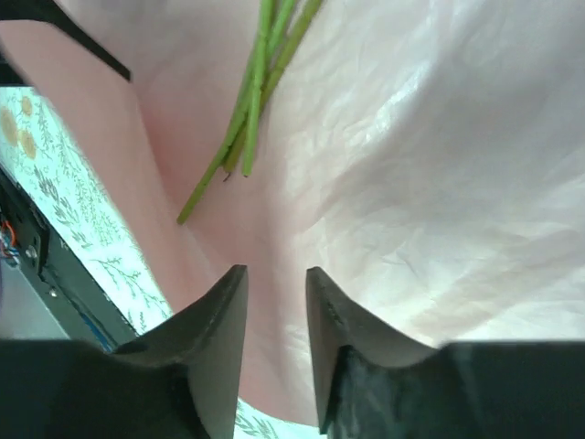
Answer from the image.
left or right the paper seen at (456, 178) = right
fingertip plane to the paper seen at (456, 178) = 0.03m
